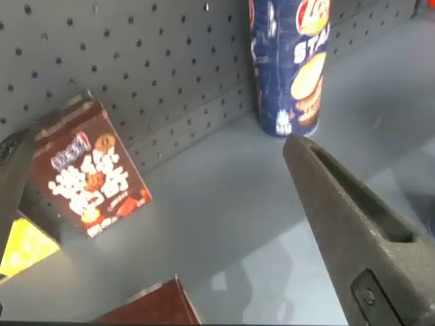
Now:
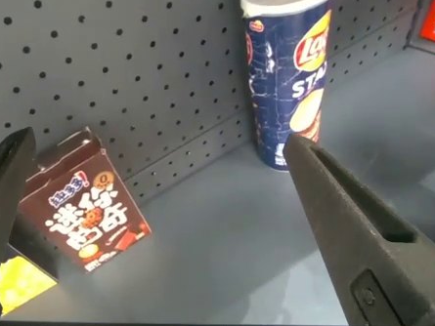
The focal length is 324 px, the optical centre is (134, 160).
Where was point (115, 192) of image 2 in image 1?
[117, 156]
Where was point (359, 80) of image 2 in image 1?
[363, 50]
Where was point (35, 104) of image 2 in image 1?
[37, 68]
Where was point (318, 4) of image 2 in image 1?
out of view
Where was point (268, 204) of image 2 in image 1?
[267, 172]
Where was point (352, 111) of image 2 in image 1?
[355, 81]
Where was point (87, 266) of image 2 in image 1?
[89, 232]
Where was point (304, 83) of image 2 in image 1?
[306, 47]
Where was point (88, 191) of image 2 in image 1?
[90, 154]
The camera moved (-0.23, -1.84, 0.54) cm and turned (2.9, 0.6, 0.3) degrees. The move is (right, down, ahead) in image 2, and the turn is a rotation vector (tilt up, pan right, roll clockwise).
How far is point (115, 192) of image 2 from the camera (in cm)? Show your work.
Match in image 1: (117, 156)
Lens distortion: small
Without the rotation = (117, 156) rotated by (-2.9, -0.6, -0.3) degrees = (114, 173)
Parallax in y = 173 - 192 = -19 px
Pixels from centre = 173 - 160 = 13 px
Depth = (focal length * move down - pixels from centre * move ahead) / parallax = (324 * (-1.84) - 13 * 0.54) / (-19) = (-596.16 - 7.02) / (-19) = -603.18 / (-19) = 31.7 cm
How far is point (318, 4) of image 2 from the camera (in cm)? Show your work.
Match in image 1: out of view, so can't triangulate
Estimated depth ~ 23.6 cm
